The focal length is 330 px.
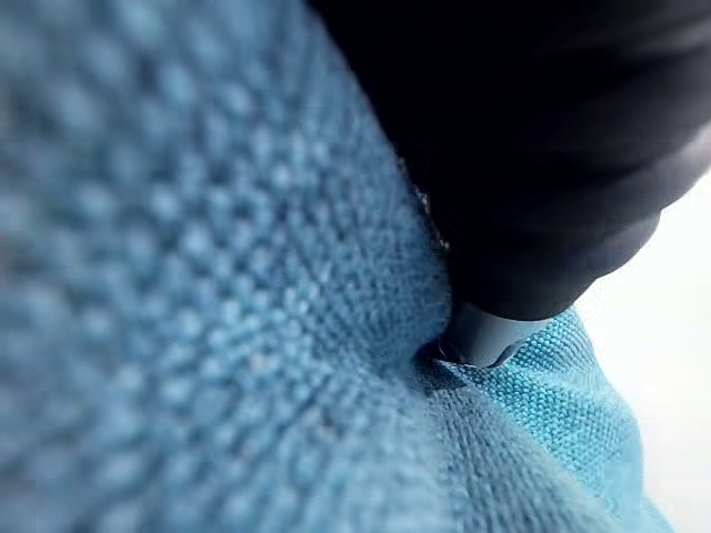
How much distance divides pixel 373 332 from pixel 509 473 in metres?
0.040

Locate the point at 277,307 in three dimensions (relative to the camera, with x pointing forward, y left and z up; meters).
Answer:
(0.065, 0.017, -0.006)

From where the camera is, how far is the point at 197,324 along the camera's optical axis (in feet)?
0.178

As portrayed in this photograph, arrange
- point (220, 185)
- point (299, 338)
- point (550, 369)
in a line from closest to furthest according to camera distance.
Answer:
point (220, 185)
point (299, 338)
point (550, 369)

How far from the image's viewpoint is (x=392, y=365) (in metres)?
0.070

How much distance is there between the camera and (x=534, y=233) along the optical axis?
69 millimetres

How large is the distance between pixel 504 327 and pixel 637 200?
0.125ft

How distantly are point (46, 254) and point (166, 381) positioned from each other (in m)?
0.021

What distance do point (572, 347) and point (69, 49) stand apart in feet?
0.381

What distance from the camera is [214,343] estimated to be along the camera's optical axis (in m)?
0.060

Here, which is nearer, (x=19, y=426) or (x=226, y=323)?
(x=19, y=426)

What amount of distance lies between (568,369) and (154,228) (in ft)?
0.339

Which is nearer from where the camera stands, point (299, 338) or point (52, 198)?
point (52, 198)

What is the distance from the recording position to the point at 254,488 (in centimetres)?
5.2

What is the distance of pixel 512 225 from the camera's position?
0.228 feet

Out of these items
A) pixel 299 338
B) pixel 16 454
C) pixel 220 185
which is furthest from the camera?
pixel 299 338

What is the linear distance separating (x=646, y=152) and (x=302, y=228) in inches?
2.32

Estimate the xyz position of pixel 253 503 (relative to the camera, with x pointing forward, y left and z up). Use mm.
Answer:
(52, 17, -35)

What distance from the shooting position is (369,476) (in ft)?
0.167

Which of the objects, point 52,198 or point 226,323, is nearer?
point 52,198

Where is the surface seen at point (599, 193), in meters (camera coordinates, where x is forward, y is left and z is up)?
(0.062, -0.043, 0.015)

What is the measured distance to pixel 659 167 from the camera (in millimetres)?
61

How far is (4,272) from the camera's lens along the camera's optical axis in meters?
0.024
